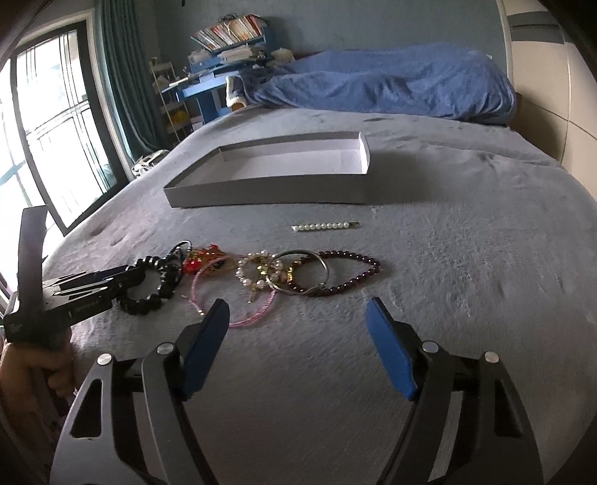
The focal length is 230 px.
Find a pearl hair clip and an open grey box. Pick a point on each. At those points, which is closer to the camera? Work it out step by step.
Pearl hair clip: pixel (322, 226), depth ≈ 22.5 cm
Open grey box: pixel (261, 194), depth ≈ 26.6 cm
Compare the depths: 22.5 < 26.6
Answer: pearl hair clip
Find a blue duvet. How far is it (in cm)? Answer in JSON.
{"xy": [391, 82], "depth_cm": 73.8}
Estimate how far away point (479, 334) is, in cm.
11.1
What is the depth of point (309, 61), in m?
1.013
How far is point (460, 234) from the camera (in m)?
0.186
